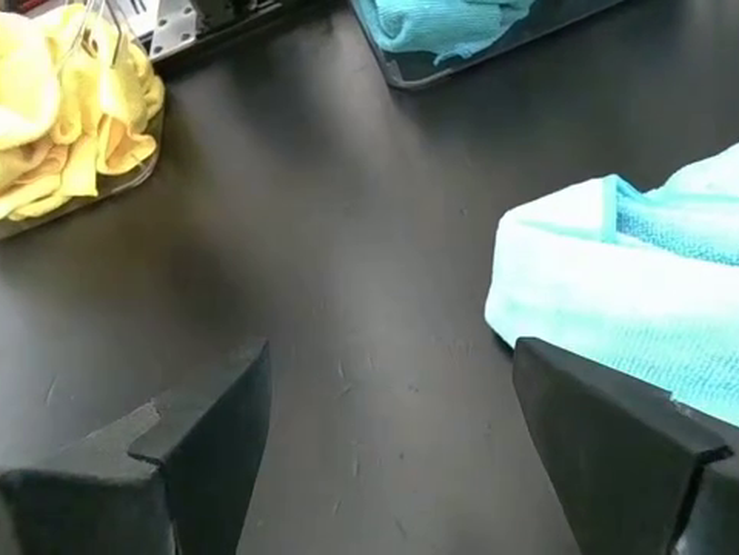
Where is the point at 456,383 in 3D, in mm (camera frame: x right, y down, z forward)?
(39, 48, 229)

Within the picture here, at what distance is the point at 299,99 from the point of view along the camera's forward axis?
15.39 inches

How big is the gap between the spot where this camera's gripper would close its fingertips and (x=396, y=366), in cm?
13.4

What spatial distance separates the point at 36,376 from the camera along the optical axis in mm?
313

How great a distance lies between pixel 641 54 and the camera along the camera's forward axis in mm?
308

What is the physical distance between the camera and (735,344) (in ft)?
0.547

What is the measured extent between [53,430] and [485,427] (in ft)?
0.812

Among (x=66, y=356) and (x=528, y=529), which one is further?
(x=66, y=356)

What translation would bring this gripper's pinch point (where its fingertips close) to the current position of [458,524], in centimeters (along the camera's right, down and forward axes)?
(2.9, 7.7, 8.6)

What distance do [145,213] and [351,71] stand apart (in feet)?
0.634

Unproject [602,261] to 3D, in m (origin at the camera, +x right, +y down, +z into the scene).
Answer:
(0.089, -0.006, 0.194)

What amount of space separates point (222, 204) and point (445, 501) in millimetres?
246

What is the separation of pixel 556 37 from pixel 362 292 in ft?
0.730

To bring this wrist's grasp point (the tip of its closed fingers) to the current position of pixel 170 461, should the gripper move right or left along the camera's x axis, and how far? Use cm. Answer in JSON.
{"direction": "left", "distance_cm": 3.0}

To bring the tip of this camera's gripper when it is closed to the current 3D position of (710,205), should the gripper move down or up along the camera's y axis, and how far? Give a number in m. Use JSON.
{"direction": "up", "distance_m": 0.050}

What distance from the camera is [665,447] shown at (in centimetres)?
6.4

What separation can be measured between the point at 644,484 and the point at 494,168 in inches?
9.62

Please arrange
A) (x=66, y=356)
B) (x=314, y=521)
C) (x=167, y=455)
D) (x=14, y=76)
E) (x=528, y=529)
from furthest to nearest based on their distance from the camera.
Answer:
(x=14, y=76), (x=66, y=356), (x=314, y=521), (x=528, y=529), (x=167, y=455)

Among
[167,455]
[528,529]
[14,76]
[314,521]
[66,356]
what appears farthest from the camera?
[14,76]

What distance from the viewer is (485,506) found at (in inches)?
7.75

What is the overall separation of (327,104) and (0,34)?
0.814 ft

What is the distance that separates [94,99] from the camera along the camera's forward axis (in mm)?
367

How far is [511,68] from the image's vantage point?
0.336 m

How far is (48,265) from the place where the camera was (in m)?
0.374

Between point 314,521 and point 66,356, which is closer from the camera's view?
point 314,521

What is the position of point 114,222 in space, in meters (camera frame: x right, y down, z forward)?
(-0.198, -0.042, 0.378)
